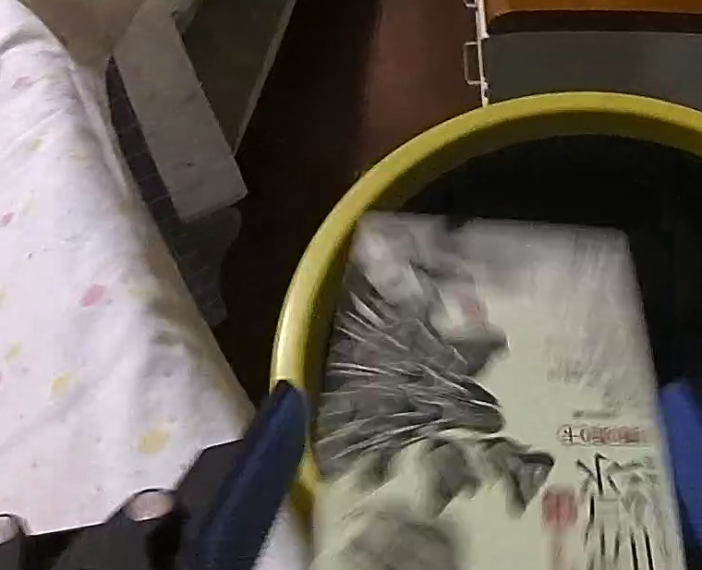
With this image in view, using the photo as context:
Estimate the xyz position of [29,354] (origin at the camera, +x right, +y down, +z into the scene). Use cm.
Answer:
(-10.4, 2.3, 16.0)

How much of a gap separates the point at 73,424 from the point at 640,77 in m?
0.542

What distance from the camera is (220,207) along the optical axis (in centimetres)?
53.9

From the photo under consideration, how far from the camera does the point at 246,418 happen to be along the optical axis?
0.505 feet

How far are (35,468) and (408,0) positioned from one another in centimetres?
166.8

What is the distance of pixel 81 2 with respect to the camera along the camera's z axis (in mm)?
308

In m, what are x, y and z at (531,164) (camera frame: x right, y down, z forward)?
(0.078, -0.053, 0.236)

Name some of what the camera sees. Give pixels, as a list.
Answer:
- tea box (497, 470)

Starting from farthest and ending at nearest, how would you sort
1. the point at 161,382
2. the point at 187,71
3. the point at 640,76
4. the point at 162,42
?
the point at 640,76, the point at 187,71, the point at 162,42, the point at 161,382

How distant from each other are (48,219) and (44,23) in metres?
0.177

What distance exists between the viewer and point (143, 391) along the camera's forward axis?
0.145m

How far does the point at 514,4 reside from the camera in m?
0.456

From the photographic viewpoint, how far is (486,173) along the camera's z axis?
0.236m

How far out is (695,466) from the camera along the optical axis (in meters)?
0.078

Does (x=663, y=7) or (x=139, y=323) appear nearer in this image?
(x=139, y=323)

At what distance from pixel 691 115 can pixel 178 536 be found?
0.235m

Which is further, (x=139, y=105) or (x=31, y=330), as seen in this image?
(x=139, y=105)

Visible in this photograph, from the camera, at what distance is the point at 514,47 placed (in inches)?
18.54
